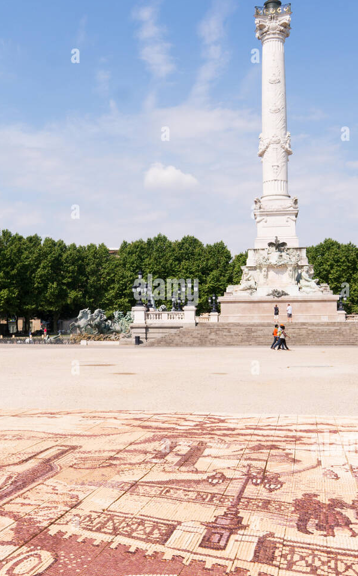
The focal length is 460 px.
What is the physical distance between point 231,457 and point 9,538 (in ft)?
8.67

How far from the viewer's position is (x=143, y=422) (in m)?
6.67

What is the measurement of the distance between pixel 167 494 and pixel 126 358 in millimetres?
17964

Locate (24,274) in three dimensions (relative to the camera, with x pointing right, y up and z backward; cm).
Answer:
(-2052, 176, -6059)

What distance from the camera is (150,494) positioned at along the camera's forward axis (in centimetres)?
386

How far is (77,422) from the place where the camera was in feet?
21.8

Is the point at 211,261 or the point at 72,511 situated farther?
the point at 211,261

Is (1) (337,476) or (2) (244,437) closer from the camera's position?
(1) (337,476)

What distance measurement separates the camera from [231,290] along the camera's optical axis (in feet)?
147

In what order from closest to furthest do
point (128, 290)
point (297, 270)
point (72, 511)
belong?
point (72, 511) → point (297, 270) → point (128, 290)

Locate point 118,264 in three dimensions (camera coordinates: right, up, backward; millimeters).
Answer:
(-9124, 3424, -69213)

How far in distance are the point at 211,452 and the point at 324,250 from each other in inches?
2675

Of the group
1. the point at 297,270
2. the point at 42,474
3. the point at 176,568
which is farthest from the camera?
the point at 297,270

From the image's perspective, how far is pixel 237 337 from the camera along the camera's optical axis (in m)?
33.6

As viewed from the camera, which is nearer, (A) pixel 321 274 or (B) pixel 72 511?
(B) pixel 72 511

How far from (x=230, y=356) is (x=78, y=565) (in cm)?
1990

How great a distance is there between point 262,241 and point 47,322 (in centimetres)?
3886

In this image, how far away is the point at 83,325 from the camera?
41.4m

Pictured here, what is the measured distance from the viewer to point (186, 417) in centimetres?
711

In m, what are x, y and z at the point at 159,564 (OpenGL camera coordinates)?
(-0.12, -1.70, -2.71)

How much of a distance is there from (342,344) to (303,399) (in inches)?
944

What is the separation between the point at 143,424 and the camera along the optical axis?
6556mm

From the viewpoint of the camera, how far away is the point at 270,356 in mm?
22432
